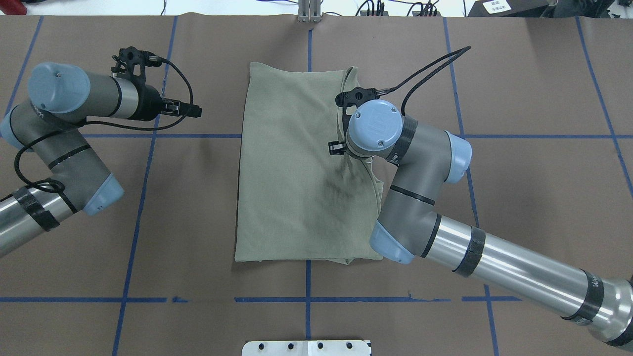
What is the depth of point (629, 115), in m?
0.931
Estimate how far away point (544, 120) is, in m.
0.929
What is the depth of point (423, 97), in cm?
94.1
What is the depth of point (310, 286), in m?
0.768
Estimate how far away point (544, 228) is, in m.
0.822
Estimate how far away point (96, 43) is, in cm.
99.3
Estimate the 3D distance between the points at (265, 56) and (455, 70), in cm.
54.1
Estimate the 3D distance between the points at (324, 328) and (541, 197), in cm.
61.4
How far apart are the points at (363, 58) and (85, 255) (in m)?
0.865
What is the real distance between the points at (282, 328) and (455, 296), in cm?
38.4
